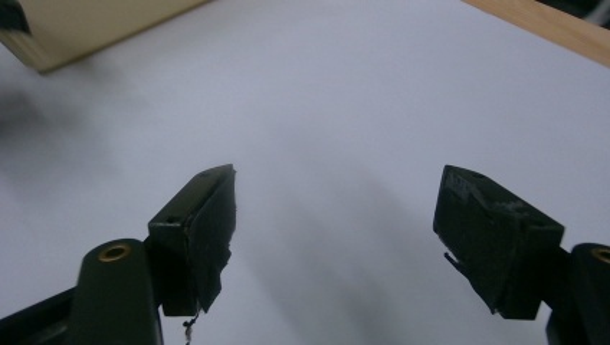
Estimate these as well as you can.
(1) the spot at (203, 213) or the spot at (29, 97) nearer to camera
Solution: spot at (203, 213)
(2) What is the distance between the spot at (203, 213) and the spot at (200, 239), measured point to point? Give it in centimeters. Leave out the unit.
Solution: 0.6
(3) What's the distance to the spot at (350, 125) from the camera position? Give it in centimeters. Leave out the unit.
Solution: 25.7
